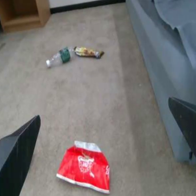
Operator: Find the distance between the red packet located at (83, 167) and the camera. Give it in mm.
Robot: 490 millimeters.
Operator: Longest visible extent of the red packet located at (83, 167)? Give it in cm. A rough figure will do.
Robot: 15 centimeters.
